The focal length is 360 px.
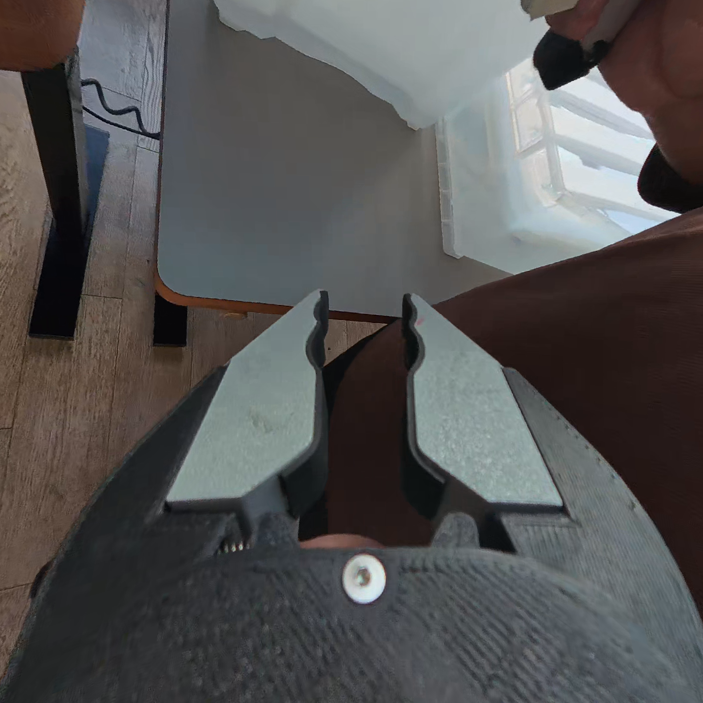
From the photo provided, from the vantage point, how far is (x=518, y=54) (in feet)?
1.248

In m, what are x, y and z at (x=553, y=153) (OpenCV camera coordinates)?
(0.225, -0.222, 0.372)

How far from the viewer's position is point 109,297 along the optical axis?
90.0cm

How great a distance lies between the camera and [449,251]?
0.500 metres

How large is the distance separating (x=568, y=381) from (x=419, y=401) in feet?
0.468

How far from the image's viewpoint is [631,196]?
1.671 feet

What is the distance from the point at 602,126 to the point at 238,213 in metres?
0.585

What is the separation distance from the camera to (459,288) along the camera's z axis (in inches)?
19.97

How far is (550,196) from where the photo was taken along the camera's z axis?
37.6 centimetres

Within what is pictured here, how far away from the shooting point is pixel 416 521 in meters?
0.233

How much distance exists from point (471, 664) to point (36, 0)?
0.179 metres

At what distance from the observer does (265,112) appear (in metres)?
0.381

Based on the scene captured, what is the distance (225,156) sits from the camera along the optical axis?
0.348 meters

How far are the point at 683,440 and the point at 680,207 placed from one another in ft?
0.693

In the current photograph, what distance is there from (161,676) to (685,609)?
6.9 centimetres

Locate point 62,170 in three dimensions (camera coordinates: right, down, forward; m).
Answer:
(-0.500, -0.319, 0.626)

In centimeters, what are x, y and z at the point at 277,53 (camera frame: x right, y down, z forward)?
(-8.6, -35.3, 40.1)
